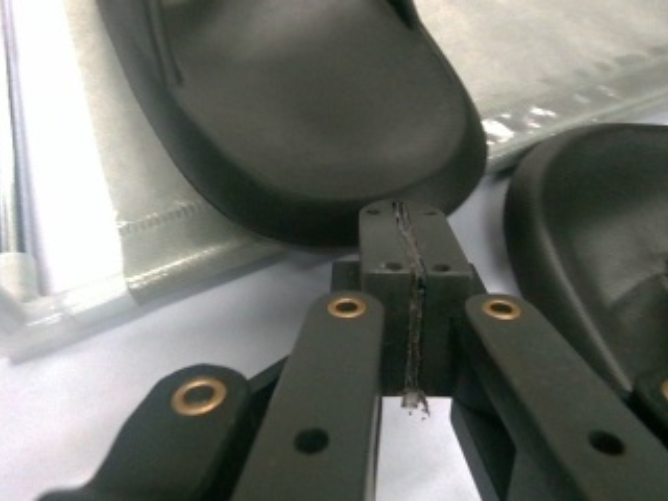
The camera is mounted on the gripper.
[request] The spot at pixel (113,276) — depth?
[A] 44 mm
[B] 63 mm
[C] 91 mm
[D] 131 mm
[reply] [D] 131 mm
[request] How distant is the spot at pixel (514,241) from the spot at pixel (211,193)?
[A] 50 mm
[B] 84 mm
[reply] [B] 84 mm
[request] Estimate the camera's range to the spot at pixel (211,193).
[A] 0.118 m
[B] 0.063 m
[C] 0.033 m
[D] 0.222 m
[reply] [A] 0.118 m
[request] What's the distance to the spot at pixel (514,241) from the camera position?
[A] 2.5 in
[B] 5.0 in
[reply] [B] 5.0 in
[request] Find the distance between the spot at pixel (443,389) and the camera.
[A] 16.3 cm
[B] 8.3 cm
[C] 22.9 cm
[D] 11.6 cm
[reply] [B] 8.3 cm
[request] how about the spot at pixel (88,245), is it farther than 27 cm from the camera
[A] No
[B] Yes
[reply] [A] No
